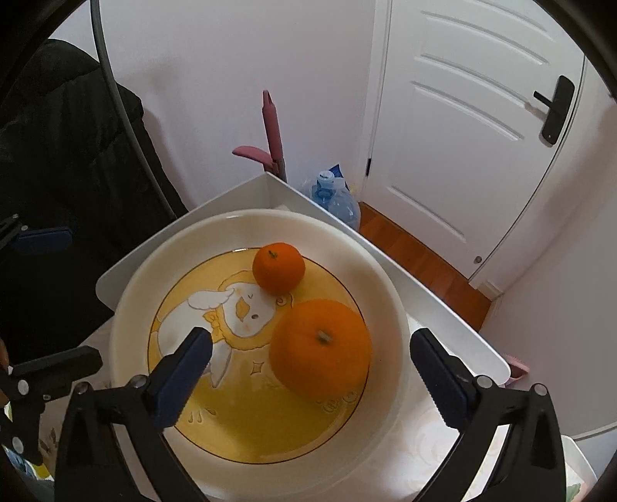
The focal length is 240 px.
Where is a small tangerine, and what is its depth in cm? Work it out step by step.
Pixel: (278, 267)
Endpoints: (258, 250), (297, 284)
Apparent size = √((297 − 258)² + (284 − 250)²) = 52 px
True size ≈ 3.5 cm
Distance from the camera = focal length × true size ÷ apparent size = 240 × 3.5 ÷ 52 = 16.2 cm
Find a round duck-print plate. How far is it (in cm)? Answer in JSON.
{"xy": [388, 292], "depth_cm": 13.7}
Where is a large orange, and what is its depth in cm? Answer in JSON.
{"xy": [320, 350], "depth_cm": 10.4}
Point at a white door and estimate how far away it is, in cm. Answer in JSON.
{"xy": [474, 127], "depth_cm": 59.6}
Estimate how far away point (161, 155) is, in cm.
47.1
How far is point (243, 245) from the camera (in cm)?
18.6
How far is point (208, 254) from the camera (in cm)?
18.0
